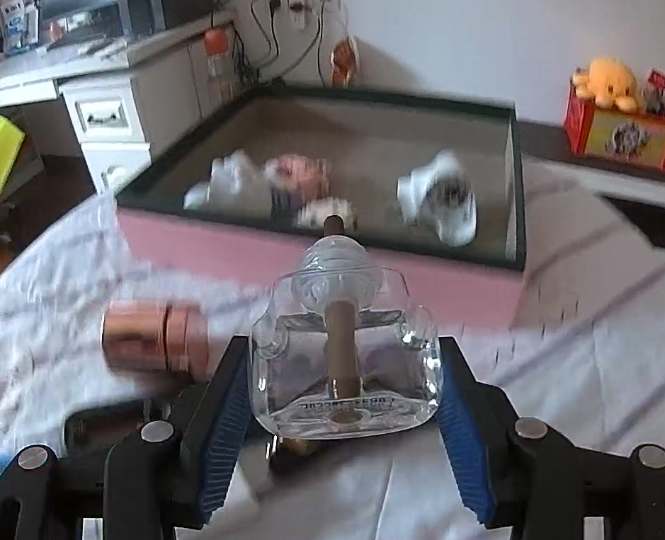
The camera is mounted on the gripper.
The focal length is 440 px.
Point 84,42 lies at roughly 114.4 cm from the camera.
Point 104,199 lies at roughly 38.7 cm from the camera.
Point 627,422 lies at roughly 18.7 cm from the camera.
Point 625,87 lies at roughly 87.2 cm from the camera.
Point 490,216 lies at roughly 32.9 cm from the camera.
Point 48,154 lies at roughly 204.6 cm from the camera.
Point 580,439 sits 18.7 cm from the camera.
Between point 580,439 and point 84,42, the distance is 159.5 cm.
